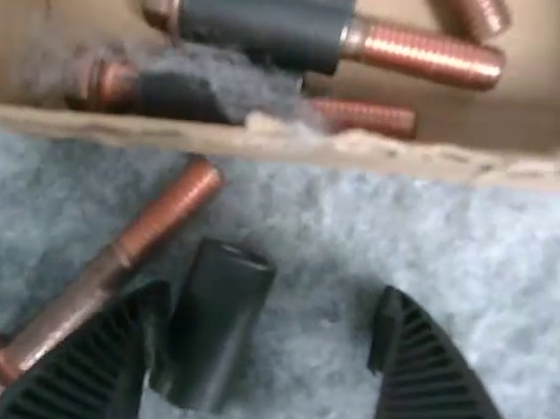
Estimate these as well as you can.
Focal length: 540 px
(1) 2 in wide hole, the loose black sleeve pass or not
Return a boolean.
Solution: true
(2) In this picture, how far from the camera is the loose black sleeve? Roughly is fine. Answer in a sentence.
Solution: Looking through the camera, the loose black sleeve is about 5 in away.
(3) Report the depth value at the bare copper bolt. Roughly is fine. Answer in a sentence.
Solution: The bare copper bolt lies at roughly 5 in from the camera.
